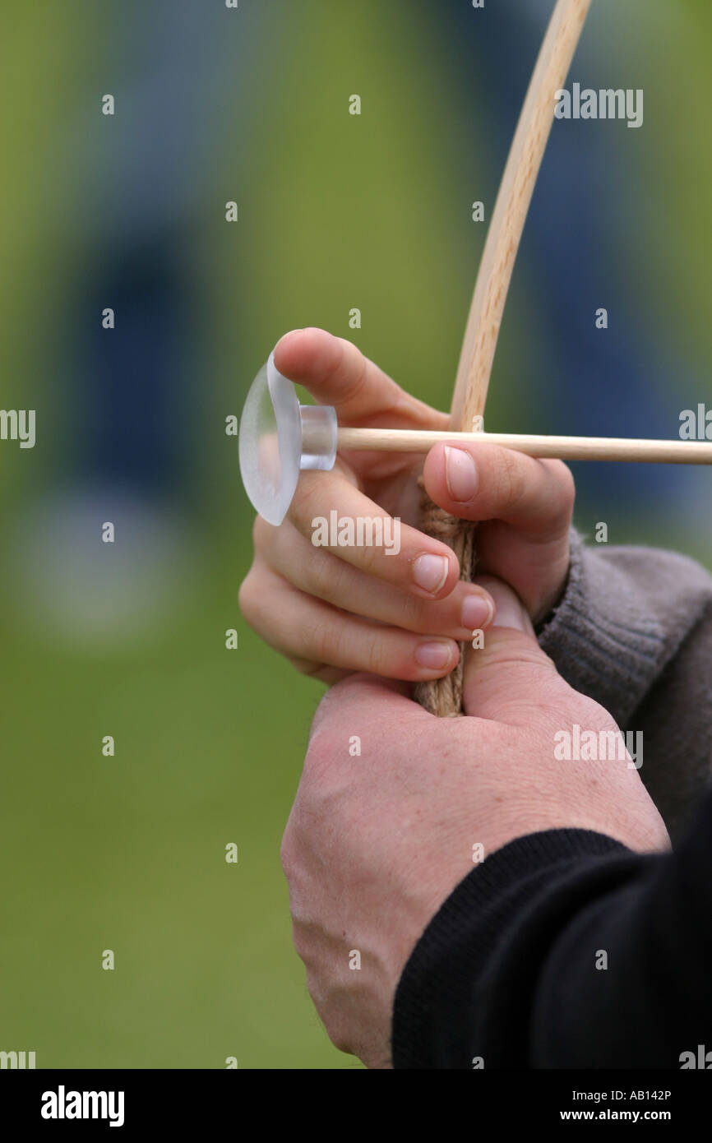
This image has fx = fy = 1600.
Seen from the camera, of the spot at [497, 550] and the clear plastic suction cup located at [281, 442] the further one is the spot at [497, 550].
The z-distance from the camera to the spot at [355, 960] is 38.3 cm.
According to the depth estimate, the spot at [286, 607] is 47.4 cm from the camera.
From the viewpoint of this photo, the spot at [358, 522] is 42.4 cm away.
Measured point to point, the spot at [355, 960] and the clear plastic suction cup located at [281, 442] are 13.1 cm apart.
